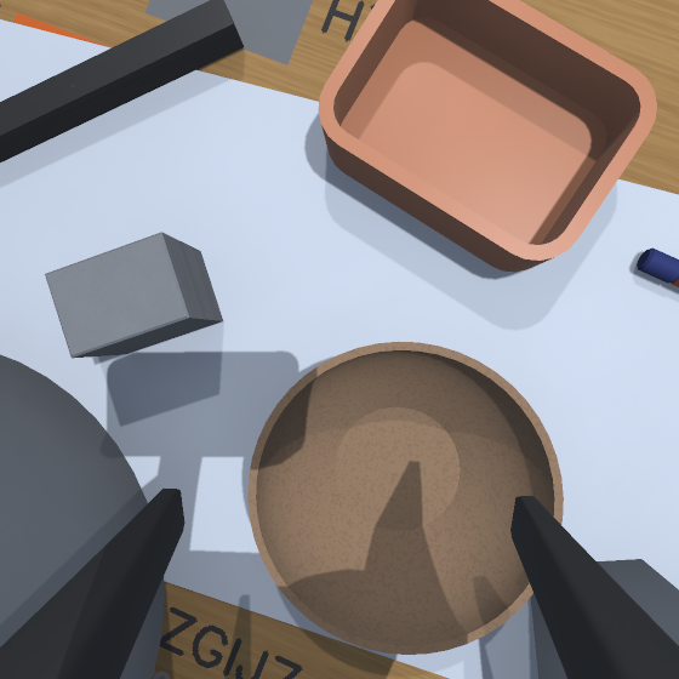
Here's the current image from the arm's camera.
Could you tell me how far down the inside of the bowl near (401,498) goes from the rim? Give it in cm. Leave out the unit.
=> 3.5
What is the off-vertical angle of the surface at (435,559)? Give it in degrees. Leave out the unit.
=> 45
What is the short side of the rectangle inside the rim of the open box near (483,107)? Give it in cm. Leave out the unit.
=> 6.2
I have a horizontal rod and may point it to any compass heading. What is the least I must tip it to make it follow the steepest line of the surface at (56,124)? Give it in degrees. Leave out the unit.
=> 90
